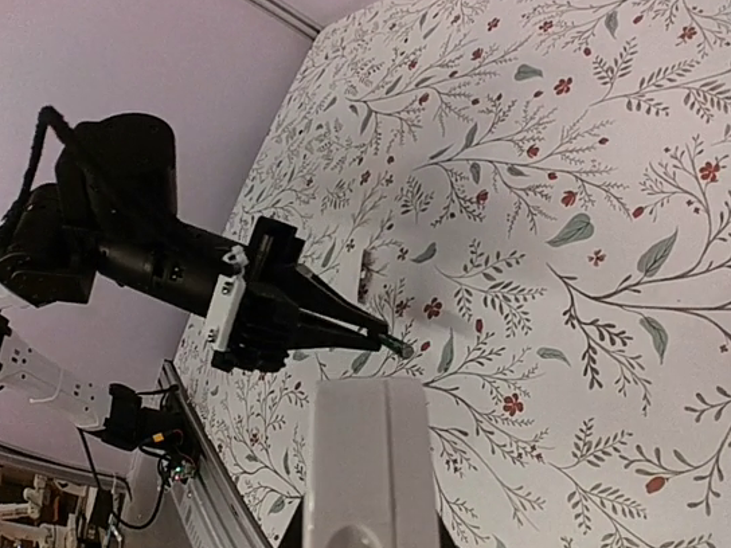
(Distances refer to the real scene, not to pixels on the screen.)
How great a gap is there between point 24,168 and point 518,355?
31.51 inches

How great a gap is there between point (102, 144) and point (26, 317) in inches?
26.44

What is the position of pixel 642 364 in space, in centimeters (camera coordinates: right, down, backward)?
(14.6, 4.8, -20.9)

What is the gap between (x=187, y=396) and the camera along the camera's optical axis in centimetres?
68.4

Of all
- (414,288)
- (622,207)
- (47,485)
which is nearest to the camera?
(622,207)

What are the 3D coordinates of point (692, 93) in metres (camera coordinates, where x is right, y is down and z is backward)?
(0.207, -0.113, -0.223)

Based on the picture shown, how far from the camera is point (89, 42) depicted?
63.8cm

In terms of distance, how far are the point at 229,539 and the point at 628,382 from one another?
45.2cm

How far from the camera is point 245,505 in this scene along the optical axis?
0.451 meters

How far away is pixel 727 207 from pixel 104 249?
375mm

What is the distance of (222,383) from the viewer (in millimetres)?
592

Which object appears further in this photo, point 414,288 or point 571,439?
point 414,288

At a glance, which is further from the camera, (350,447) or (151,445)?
(151,445)

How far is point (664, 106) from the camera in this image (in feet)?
0.779

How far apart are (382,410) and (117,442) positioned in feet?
2.121

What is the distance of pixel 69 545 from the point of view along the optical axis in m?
1.063

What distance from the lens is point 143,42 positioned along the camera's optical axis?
693 millimetres

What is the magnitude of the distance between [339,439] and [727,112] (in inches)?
11.18

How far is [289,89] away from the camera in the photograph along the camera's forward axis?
0.869 m

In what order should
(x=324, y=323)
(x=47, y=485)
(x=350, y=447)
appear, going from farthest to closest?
1. (x=47, y=485)
2. (x=324, y=323)
3. (x=350, y=447)

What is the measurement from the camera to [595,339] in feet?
0.775

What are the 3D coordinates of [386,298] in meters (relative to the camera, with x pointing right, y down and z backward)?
(0.018, 0.021, -0.391)

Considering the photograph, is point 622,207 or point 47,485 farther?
point 47,485
